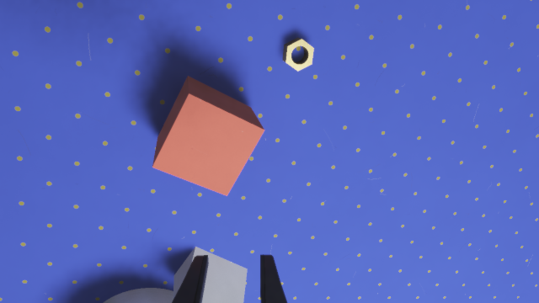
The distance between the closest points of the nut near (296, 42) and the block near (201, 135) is 4.1cm.
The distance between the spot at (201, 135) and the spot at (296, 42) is 9.3cm.
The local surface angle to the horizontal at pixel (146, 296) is 81°.
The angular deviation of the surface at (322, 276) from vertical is 90°.
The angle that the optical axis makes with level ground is 64°.
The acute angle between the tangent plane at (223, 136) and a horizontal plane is 0°.
